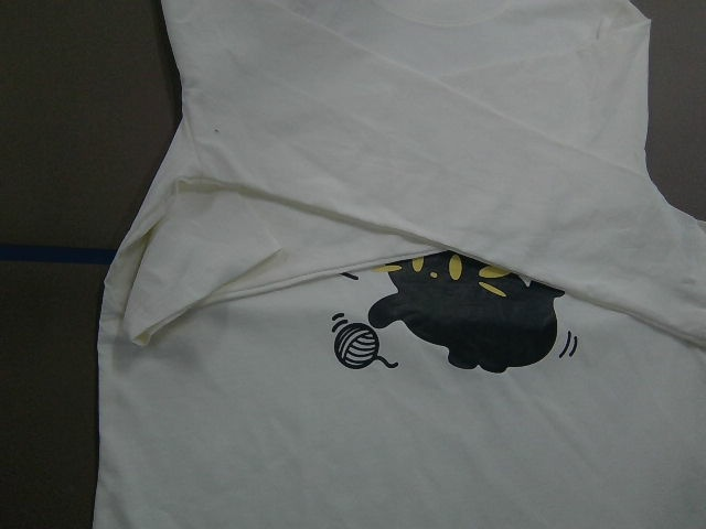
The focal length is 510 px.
estimated depth of the surface at (320, 44): 408 mm
the surface at (388, 171) distance from lens: 393 mm
true distance the surface at (388, 171) to the surface at (79, 493): 291 mm
Euclidean distance the surface at (584, 483) to the surface at (382, 127): 306 mm
sensor-to-surface at (584, 483) distance: 374 mm
depth at the surface at (621, 23): 511 mm
